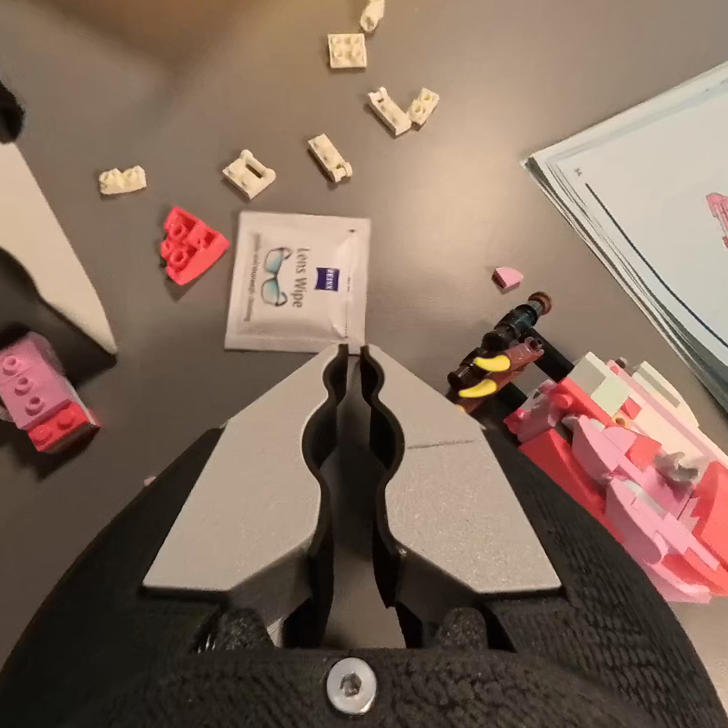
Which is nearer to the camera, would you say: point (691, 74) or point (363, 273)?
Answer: point (363, 273)
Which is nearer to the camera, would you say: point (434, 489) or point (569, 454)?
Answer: point (434, 489)
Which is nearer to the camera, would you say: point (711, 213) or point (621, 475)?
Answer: point (621, 475)
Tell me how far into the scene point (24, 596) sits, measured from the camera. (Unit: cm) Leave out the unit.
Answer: 12.4
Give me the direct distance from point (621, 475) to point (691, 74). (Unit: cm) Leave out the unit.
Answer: 20.9
